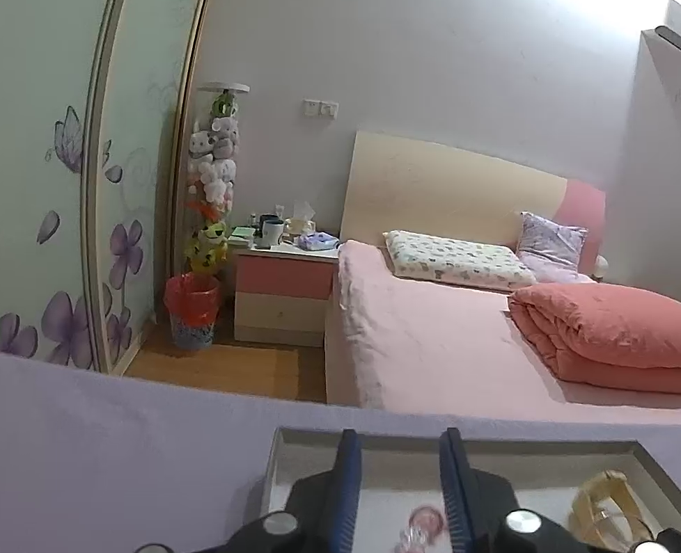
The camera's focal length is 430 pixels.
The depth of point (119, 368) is 157.0 cm.
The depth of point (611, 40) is 191.3 cm.
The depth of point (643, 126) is 206.7 cm.
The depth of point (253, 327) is 198.0 cm.
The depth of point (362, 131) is 206.7 cm.
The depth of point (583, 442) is 30.4 cm.
